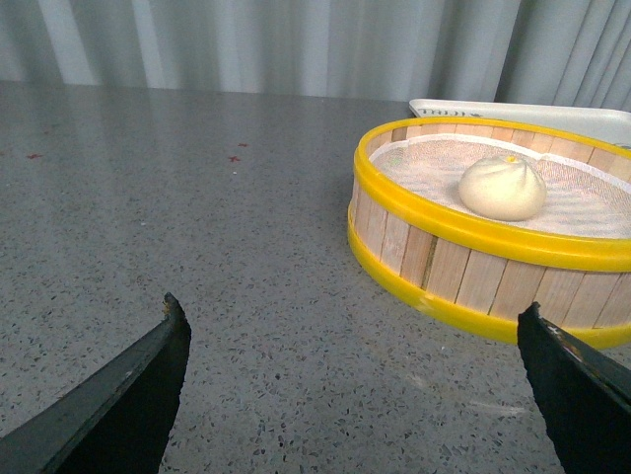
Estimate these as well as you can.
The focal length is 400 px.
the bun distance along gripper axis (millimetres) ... 168
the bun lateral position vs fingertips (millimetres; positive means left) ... -118
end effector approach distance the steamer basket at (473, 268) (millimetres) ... 90
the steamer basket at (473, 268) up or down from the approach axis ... down
